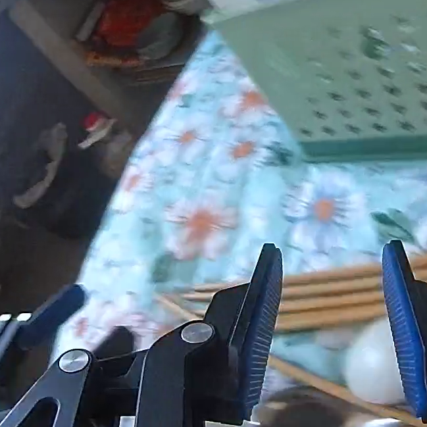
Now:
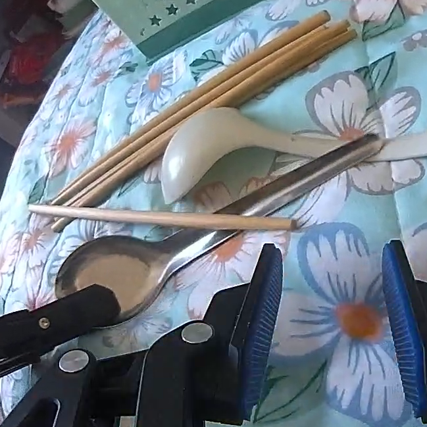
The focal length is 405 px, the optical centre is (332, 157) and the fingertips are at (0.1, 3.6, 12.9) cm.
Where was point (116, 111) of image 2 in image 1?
[268, 217]
